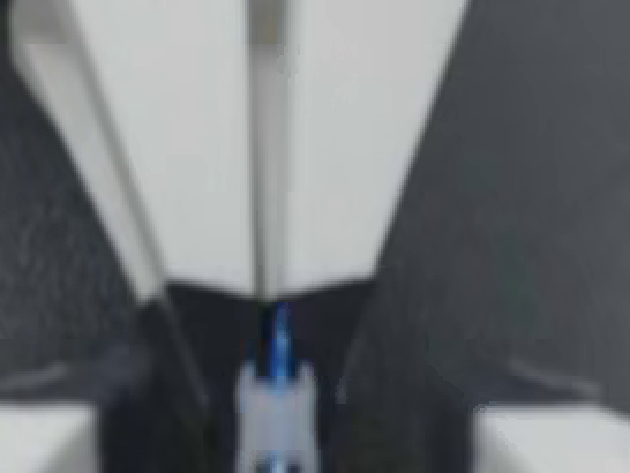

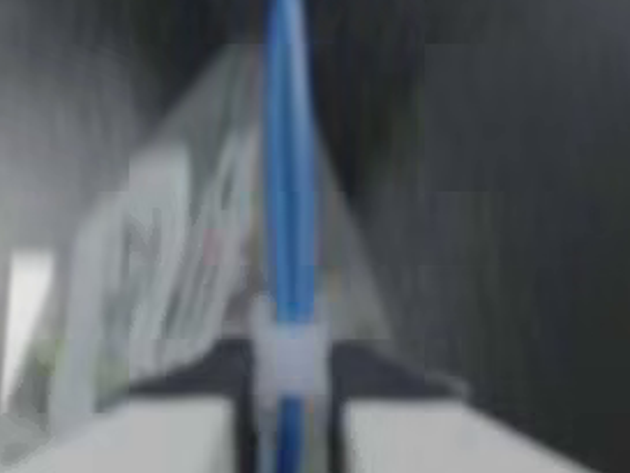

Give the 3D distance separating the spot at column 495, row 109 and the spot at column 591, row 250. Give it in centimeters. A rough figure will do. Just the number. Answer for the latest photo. 3
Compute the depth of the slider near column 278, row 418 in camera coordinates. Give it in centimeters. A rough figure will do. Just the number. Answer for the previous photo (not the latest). 15
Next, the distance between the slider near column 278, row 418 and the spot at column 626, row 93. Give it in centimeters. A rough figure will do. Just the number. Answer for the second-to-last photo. 25
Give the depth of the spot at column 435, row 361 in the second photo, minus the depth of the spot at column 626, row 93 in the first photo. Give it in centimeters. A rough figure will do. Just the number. -8
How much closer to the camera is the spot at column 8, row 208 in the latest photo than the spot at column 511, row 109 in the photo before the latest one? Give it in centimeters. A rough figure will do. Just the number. 9
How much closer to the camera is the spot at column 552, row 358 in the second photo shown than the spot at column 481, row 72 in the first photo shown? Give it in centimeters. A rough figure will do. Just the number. 7
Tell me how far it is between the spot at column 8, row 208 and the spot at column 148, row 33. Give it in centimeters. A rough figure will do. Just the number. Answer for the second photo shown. 4
